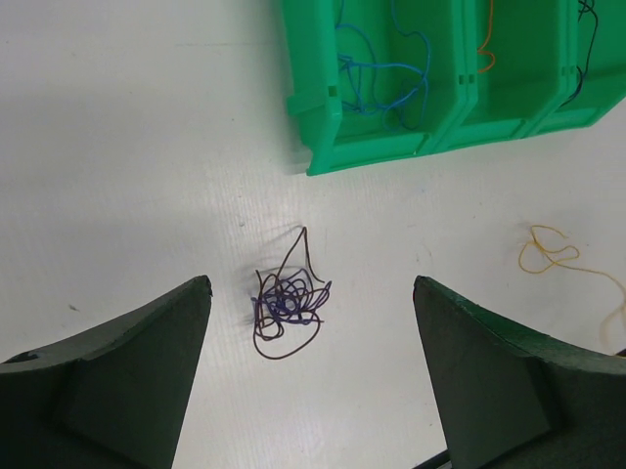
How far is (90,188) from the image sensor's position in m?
0.265

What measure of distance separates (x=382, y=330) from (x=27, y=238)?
0.998ft

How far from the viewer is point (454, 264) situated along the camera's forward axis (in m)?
0.412

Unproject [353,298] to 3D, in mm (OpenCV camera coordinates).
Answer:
(36, 55, 364)

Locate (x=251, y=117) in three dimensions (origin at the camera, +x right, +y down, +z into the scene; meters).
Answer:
(-0.051, -0.098, 0.305)

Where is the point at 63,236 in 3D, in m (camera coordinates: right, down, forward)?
(-0.174, -0.003, 0.262)

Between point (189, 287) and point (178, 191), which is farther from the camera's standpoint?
point (178, 191)

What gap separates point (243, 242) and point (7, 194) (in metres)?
0.160

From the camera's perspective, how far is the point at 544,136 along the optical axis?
0.449 metres

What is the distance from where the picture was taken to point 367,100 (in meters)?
0.340

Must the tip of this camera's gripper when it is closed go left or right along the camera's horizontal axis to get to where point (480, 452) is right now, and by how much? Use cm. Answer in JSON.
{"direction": "right", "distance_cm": 4.1}

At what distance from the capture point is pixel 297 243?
33.4 cm

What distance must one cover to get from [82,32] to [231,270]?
0.636 ft

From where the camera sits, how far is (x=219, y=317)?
0.313 metres

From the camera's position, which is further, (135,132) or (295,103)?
(295,103)

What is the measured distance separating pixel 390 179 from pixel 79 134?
257 mm

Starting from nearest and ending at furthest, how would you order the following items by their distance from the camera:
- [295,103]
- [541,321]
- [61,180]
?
1. [61,180]
2. [295,103]
3. [541,321]

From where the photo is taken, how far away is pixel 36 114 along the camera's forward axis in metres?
0.248

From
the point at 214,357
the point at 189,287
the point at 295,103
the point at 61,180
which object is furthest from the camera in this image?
the point at 214,357

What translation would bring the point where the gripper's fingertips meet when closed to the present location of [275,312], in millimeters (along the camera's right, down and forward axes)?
(-32, 44, 178)

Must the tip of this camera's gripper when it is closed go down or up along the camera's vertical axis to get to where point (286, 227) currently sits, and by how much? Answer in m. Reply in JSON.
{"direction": "up", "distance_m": 0.029}

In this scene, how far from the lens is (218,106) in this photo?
294 millimetres

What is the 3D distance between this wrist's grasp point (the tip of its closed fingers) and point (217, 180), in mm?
180

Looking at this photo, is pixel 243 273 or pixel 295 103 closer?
pixel 295 103

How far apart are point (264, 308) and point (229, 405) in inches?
3.50

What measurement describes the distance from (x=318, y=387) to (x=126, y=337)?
30.0 cm

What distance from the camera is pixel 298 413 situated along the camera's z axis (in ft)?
1.162
